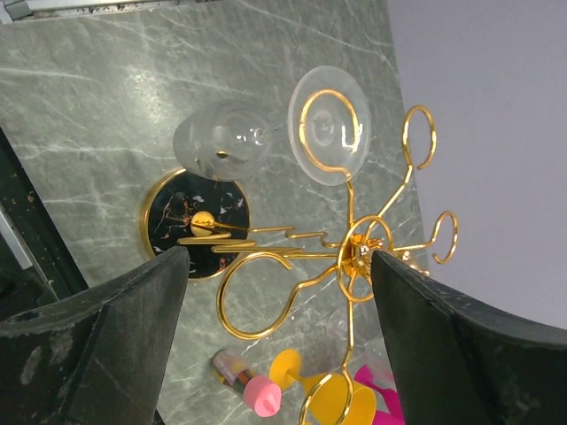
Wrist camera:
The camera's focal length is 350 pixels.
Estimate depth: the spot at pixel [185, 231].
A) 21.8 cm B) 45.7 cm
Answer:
B) 45.7 cm
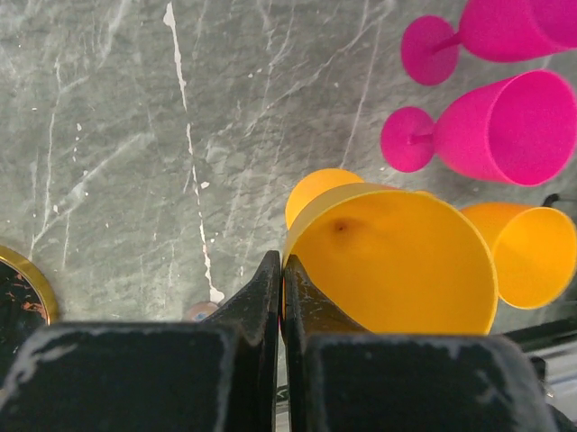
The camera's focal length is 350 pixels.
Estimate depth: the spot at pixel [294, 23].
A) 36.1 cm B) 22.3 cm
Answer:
A) 36.1 cm
